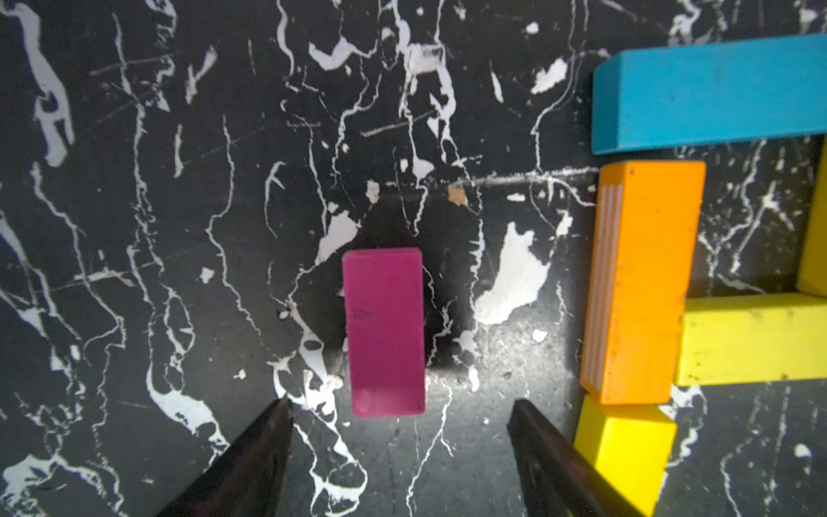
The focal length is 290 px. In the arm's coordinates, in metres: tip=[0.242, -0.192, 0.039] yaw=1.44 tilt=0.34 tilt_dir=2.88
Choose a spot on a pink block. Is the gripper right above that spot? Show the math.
Pink block: pixel (383, 273)
Spot straight below the gripper: (403, 388)
Offset right in the image ≈ -0.008 m
Offset up in the image ≈ 0.042 m
Image right, in the arm's axes = (cos(yaw), sin(yaw)) = (cos(1.44), sin(1.44)) = (0.130, 0.991)
Image up, in the arm's axes = (-sin(yaw), cos(yaw)) = (-0.991, 0.130)
Move = offset right × image right + offset up × image up = -0.008 × (0.130, 0.991) + 0.042 × (-0.991, 0.130) = (-0.043, -0.002) m
New position = tip + move = (0.242, -0.192) + (-0.043, -0.002) = (0.199, -0.194) m
Length of the move = √((-0.043)² + (-0.002)²) = 0.043 m
Lined up (within 0.02 m)? 0.043 ≥ 0.02, so no
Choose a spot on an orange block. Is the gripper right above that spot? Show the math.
Orange block: pixel (650, 194)
Spot straight below the gripper: (403, 388)
Offset right in the image ≈ 0.087 m
Offset up in the image ≈ 0.068 m
Image right, in the arm's axes = (cos(yaw), sin(yaw)) = (cos(1.44), sin(1.44)) = (0.130, 0.991)
Image up, in the arm's axes = (-sin(yaw), cos(yaw)) = (-0.991, 0.130)
Move = offset right × image right + offset up × image up = 0.087 × (0.130, 0.991) + 0.068 × (-0.991, 0.130) = (-0.056, 0.095) m
New position = tip + move = (0.242, -0.192) + (-0.056, 0.095) = (0.186, -0.097) m
Length of the move = √((-0.056)² + 0.095²) = 0.110 m
Lined up (within 0.02 m)? 0.110 ≥ 0.02, so no
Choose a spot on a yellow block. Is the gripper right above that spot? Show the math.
Yellow block: pixel (739, 350)
Spot straight below the gripper: (403, 388)
Offset right in the image ≈ 0.128 m
Offset up in the image ≈ 0.013 m
Image right, in the arm's axes = (cos(yaw), sin(yaw)) = (cos(1.44), sin(1.44)) = (0.130, 0.991)
Image up, in the arm's axes = (-sin(yaw), cos(yaw)) = (-0.991, 0.130)
Move = offset right × image right + offset up × image up = 0.128 × (0.130, 0.991) + 0.013 × (-0.991, 0.130) = (0.004, 0.129) m
New position = tip + move = (0.242, -0.192) + (0.004, 0.129) = (0.246, -0.063) m
Length of the move = √(0.004² + 0.129²) = 0.129 m
Lined up (within 0.02 m)? 0.129 ≥ 0.02, so no
